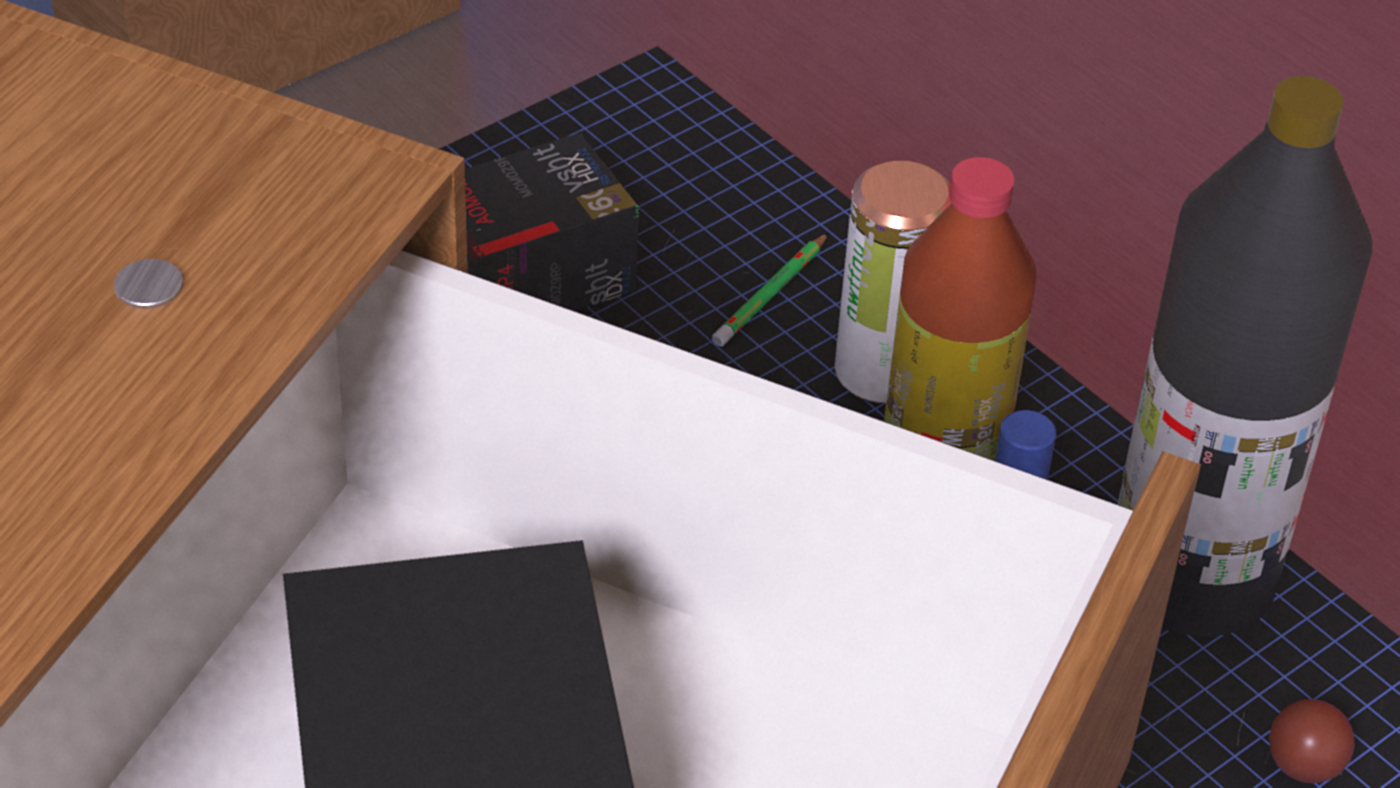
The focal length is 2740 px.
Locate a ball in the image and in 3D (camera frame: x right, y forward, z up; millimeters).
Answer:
(1311, 741), at (288, 1292, -164)

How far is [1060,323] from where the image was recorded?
9.238 ft

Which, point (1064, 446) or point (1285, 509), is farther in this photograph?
point (1064, 446)

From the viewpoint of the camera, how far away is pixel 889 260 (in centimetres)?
141.2

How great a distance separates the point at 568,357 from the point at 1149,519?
0.204 metres

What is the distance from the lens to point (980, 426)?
1401 millimetres

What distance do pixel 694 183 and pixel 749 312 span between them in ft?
0.397

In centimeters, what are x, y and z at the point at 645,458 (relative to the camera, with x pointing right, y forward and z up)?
(-1.8, 90.9, -2.1)

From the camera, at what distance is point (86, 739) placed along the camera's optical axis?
0.865 m

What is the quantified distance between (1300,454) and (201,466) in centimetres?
67.0

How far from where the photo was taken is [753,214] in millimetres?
1596

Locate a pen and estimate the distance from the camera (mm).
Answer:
[768,291], 1539 mm

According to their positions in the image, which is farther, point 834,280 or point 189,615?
point 834,280

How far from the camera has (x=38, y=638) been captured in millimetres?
738

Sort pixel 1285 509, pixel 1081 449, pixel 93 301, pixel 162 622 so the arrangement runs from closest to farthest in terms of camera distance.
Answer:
pixel 93 301, pixel 162 622, pixel 1285 509, pixel 1081 449

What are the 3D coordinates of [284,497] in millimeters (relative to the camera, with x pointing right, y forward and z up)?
(-143, 944, -36)

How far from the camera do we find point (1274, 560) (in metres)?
1.358

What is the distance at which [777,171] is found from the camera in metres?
1.624

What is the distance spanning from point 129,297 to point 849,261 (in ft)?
2.158
